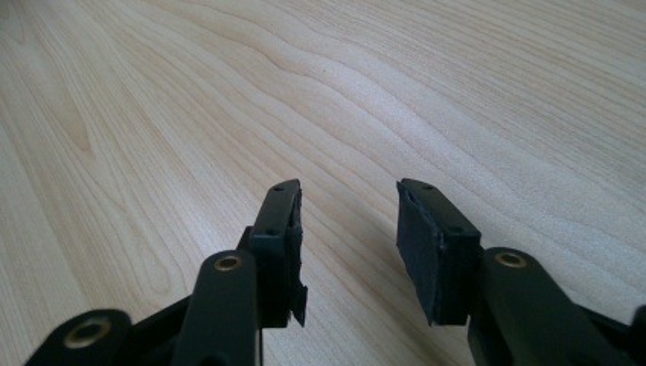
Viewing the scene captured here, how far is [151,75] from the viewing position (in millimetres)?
199

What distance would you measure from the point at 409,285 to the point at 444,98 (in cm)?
8.0

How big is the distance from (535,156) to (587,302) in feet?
0.171

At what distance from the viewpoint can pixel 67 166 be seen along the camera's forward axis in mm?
190

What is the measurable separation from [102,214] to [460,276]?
0.570 ft

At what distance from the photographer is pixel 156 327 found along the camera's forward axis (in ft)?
0.202

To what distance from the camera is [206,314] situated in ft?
0.180

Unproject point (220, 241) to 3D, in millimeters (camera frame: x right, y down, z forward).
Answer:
(-45, 26, 146)

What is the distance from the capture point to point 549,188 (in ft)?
0.391

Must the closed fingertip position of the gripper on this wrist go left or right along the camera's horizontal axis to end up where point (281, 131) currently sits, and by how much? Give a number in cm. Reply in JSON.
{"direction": "left", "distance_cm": 2.9}

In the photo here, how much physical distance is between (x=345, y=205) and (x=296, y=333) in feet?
0.173

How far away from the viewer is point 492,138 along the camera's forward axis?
131 mm

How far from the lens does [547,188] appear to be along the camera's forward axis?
0.392 feet

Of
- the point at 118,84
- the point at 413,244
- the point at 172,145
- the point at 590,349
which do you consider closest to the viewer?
the point at 590,349

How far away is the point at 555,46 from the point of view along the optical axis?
137 millimetres

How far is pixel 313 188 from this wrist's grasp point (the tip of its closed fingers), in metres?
0.034

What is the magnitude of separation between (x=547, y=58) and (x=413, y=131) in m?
0.063

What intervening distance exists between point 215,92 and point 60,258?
0.382 ft

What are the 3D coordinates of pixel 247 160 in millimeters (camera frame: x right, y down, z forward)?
(-36, -10, 158)

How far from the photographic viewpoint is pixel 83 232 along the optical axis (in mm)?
169

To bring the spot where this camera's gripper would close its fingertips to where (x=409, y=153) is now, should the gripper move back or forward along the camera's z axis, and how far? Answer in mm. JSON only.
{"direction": "forward", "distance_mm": 26}

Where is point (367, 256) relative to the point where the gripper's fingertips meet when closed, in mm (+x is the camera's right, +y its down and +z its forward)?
(9, 22, 15)

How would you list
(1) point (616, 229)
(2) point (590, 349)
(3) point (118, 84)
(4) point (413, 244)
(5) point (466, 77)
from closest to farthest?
1. (2) point (590, 349)
2. (4) point (413, 244)
3. (1) point (616, 229)
4. (5) point (466, 77)
5. (3) point (118, 84)

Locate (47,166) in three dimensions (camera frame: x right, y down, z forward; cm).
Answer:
(-16.2, -0.9, 19.4)

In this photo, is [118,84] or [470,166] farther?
[118,84]

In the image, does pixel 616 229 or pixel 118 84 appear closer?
pixel 616 229

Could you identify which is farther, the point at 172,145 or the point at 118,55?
the point at 118,55
